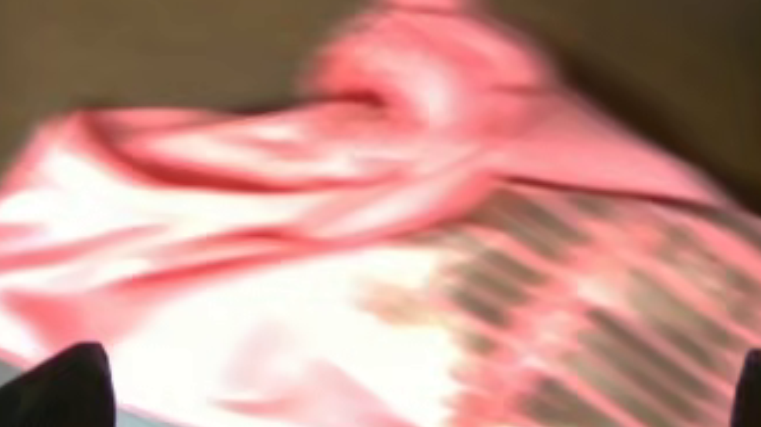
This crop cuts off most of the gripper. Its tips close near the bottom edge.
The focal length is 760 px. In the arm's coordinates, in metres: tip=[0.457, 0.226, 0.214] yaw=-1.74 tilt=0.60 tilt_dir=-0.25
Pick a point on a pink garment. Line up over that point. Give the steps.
Pink garment: pixel (407, 270)
Spot straight below the gripper: (393, 306)
Gap right in the image ~ 0.006 m
Gap up in the image ~ 0.014 m
Image right, in the arm's axes = (cos(yaw), sin(yaw)) = (cos(-1.74), sin(-1.74)) = (-0.168, -0.986)
Image up, in the arm's axes = (-sin(yaw), cos(yaw)) = (0.986, -0.168)
Move = gap right * image right + gap up * image up = 0.006 * (-0.168, -0.986) + 0.014 * (0.986, -0.168) = (0.013, -0.008) m
New position = tip + move = (0.457, 0.226) + (0.013, -0.008) = (0.470, 0.218) m
Distance to move = sqrt(0.013**2 + (-0.008)**2) = 0.015 m
Lined up to begin with (within 0.02 m)? 0.015 < 0.02, so yes
